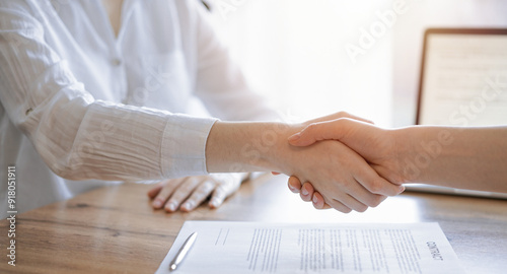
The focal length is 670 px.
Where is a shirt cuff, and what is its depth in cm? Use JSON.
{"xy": [185, 145], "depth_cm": 91.9}
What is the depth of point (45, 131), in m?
0.932
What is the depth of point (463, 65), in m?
1.159
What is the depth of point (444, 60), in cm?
116.7
